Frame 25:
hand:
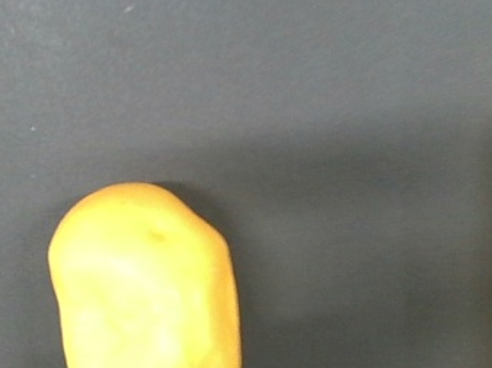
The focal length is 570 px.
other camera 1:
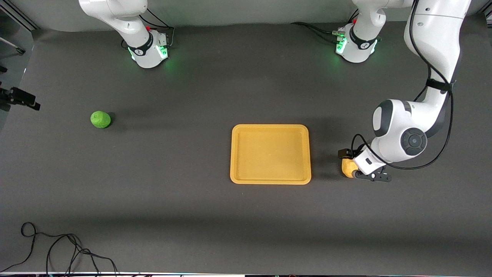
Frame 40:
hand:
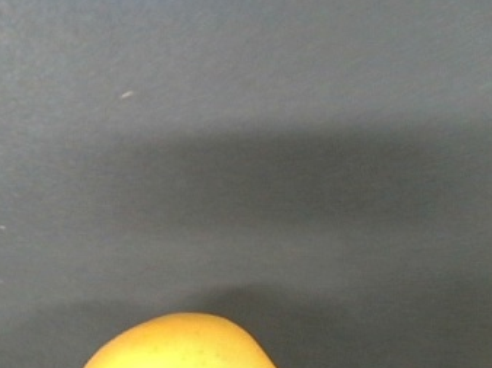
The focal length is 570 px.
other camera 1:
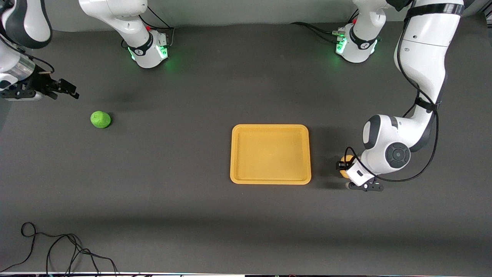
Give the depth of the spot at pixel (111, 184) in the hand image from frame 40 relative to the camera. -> 16.3 cm.
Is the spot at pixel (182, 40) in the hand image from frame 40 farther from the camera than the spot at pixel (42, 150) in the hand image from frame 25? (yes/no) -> No.
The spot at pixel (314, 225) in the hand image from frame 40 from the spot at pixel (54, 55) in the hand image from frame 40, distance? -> 8.7 cm.
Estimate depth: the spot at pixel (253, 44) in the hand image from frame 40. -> 16.1 cm.
